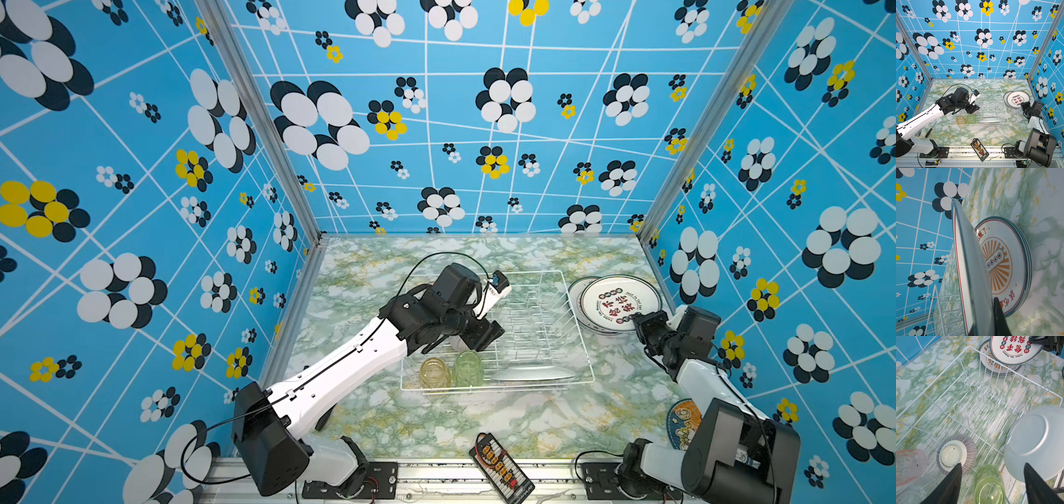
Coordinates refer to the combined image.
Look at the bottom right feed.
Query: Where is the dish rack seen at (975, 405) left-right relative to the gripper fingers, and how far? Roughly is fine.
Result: Left 6 centimetres.
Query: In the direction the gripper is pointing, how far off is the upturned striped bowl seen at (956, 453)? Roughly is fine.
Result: ~11 centimetres.
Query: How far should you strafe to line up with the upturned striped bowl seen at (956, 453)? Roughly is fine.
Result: Left 9 centimetres.
